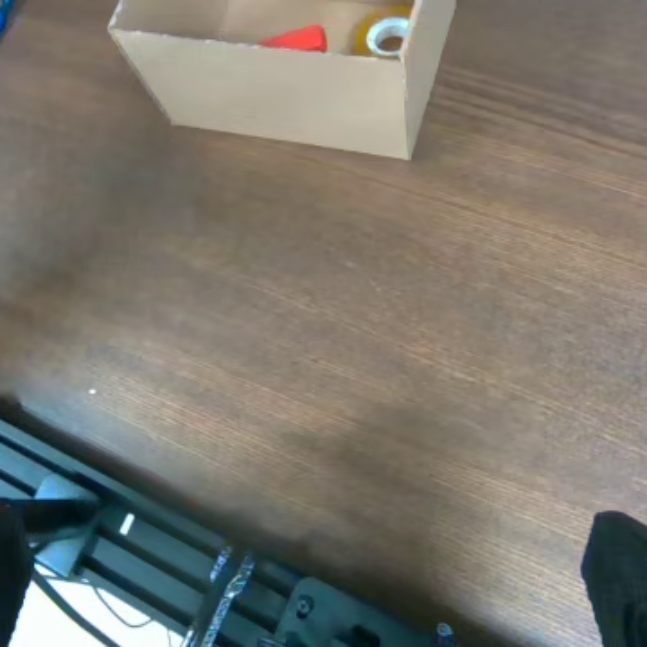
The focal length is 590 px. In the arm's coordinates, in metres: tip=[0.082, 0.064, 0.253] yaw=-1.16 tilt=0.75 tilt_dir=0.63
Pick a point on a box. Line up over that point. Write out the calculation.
Box: pixel (336, 99)
Where the gripper would land: (398, 510)
Offset right in the picture ≈ -0.025 m
Offset up in the picture ≈ 0.240 m
Picture right, in the arm's axes = (cos(yaw), sin(yaw)) = (cos(-1.16), sin(-1.16)) = (0.399, -0.917)
Picture up, in the arm's axes = (-sin(yaw), cos(yaw)) = (0.917, 0.399)
Move = offset right * picture right + offset up * picture up = -0.025 * (0.399, -0.917) + 0.240 * (0.917, 0.399) = (0.210, 0.119) m
Target = tip + move = (0.082, 0.064) + (0.210, 0.119) = (0.292, 0.183) m
Distance to move = sqrt(0.210^2 + 0.119^2) = 0.241 m
Lined up already (within 0.02 m)? 0.241 >= 0.02, so no
